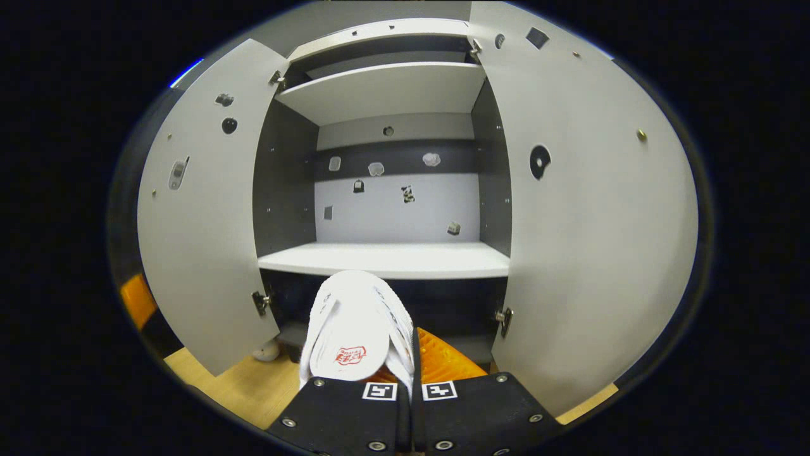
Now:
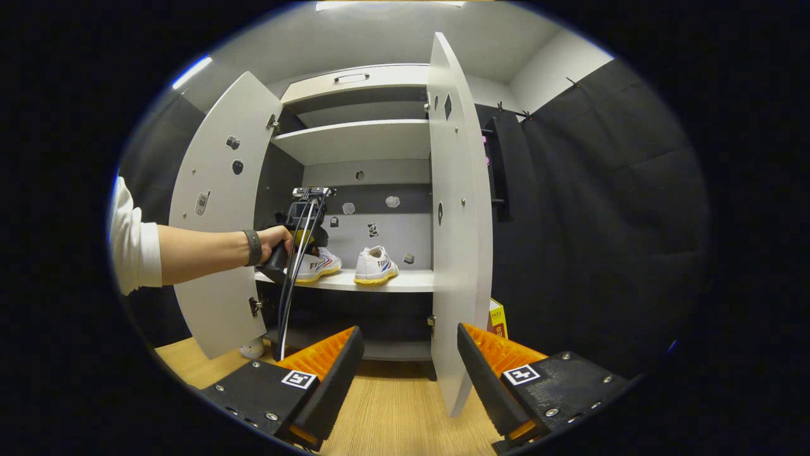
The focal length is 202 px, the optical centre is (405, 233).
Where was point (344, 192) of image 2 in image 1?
[370, 150]
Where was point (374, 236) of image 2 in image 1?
[410, 202]
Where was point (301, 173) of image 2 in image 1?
[315, 134]
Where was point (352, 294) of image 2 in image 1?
hidden
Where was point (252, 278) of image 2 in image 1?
[254, 266]
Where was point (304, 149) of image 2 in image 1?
[317, 104]
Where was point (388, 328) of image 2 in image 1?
[429, 316]
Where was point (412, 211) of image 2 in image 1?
[455, 171]
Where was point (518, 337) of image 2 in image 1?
hidden
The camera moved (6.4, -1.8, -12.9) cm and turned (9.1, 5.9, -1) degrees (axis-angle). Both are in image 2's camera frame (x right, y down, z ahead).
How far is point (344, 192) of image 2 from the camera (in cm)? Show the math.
Same point in image 1: (370, 150)
Lens distortion: too large to triangulate
Depth by eye ≈ 71.5 cm
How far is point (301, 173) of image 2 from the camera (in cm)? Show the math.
Same point in image 1: (315, 134)
Lens distortion: too large to triangulate
Depth by eye ≈ 69.9 cm
